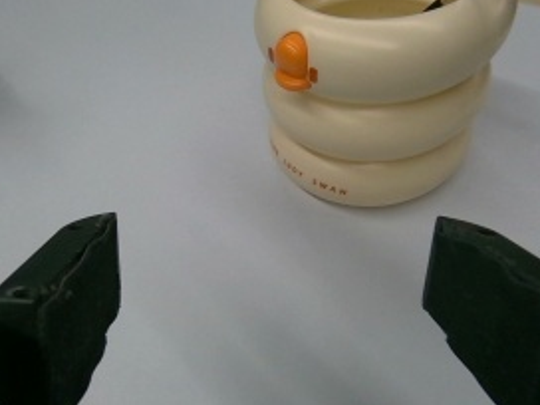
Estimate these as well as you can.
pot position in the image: (384,88)
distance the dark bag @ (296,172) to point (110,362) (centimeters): No dark bag in view.
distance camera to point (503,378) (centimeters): 7.9
